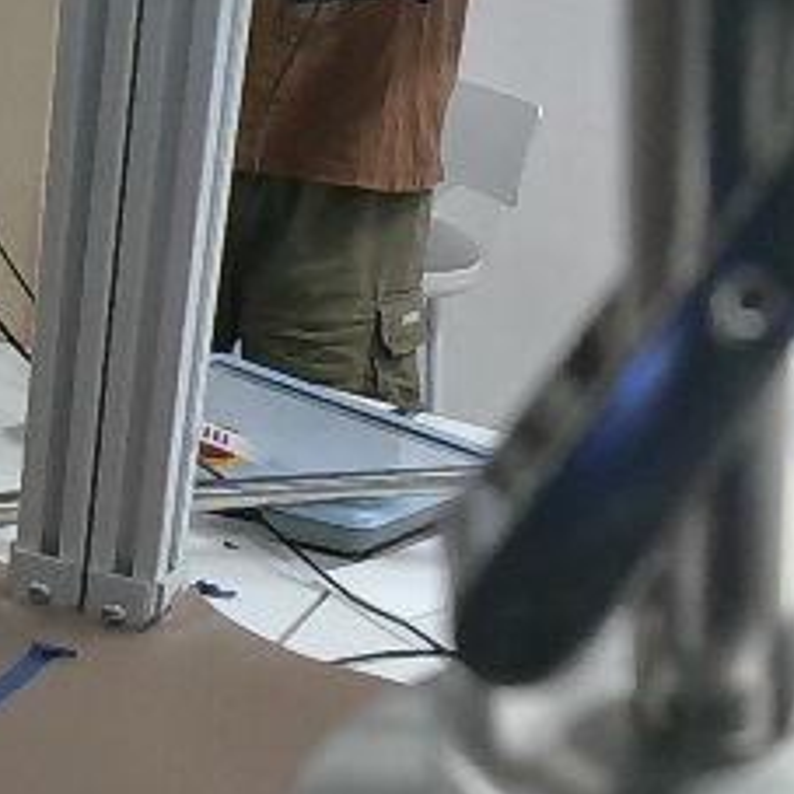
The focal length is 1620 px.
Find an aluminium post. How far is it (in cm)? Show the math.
Pixel: (148, 155)
Edge pixels: (51, 169), (229, 187)
Size in the image = √((229 - 51)² + (187 - 169)²) = 179 px
True size ≈ 6.4 cm
Distance = focal length · true size / size in the image = 1620 · 6.4 / 179 = 57.9 cm
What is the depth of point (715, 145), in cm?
13.5
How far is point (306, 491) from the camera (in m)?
1.016
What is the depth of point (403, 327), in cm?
179.4
